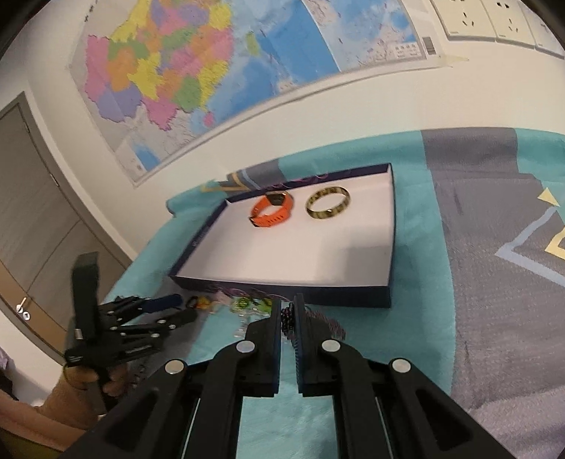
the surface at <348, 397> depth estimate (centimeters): 5
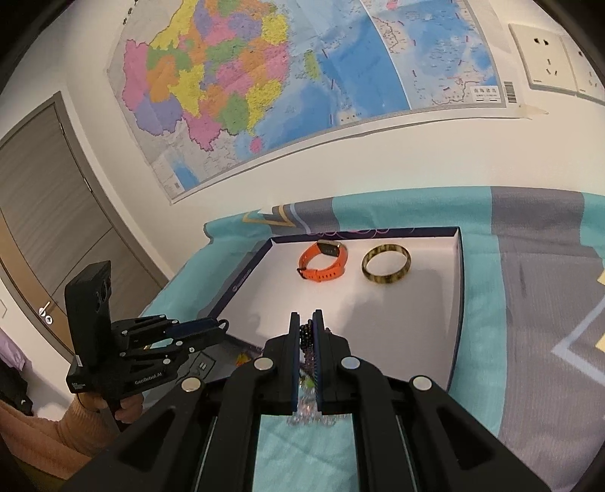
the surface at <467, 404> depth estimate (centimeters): 12
